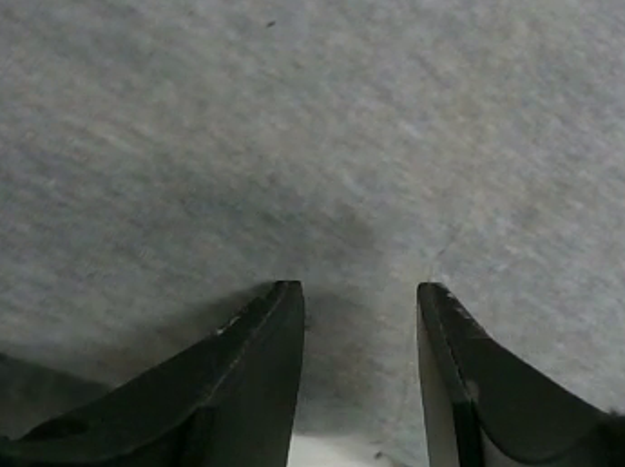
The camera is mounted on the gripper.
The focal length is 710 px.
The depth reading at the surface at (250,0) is 5.6 inches.
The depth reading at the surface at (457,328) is 4.3 inches.
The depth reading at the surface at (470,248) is 6.9 inches.
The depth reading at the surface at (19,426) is 5.2 inches.
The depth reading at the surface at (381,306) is 6.5 inches.
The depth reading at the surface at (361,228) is 6.2 inches.
